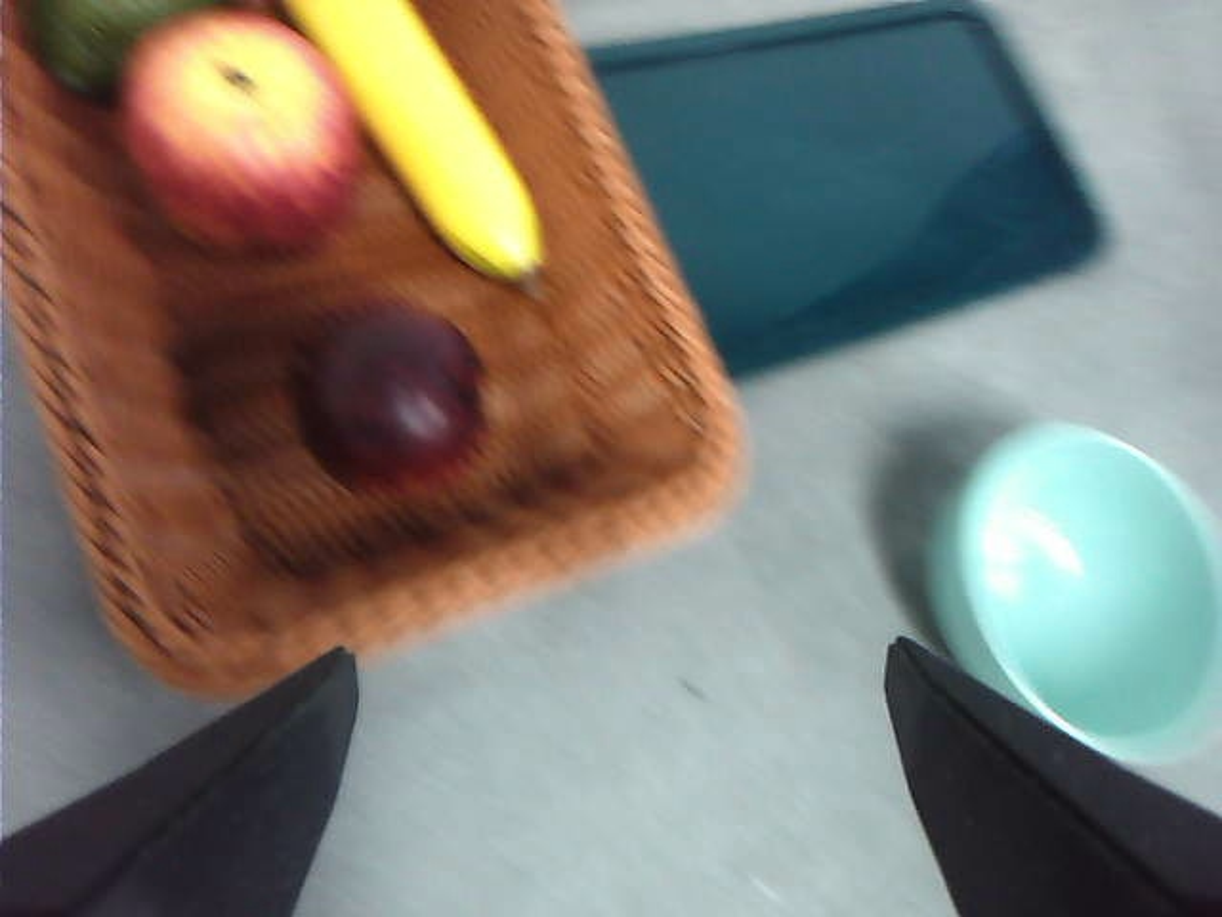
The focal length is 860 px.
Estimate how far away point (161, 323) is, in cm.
29.2
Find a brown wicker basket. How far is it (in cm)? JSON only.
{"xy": [669, 459], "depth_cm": 29.8}
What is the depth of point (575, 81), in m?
0.311
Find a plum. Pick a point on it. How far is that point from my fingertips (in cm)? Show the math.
Where the fingertips would meet: pixel (632, 668), depth ≈ 12.3 cm
Plum: pixel (396, 396), depth ≈ 25.6 cm
Forward = object depth - fingertip depth = 25.6 - 12.3 = 13.3 cm
Right of the fingertips ≈ -6.9 cm
Down from the fingertips ≈ -4.8 cm
Distance = √(forward² + right² + down²) = √(13.3² + (-6.9)² + (-4.8)²) = 15.7 cm
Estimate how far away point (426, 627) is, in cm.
24.9
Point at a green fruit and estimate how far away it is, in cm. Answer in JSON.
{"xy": [98, 29], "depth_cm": 27.5}
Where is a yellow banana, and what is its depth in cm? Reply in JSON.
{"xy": [419, 125], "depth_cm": 30.2}
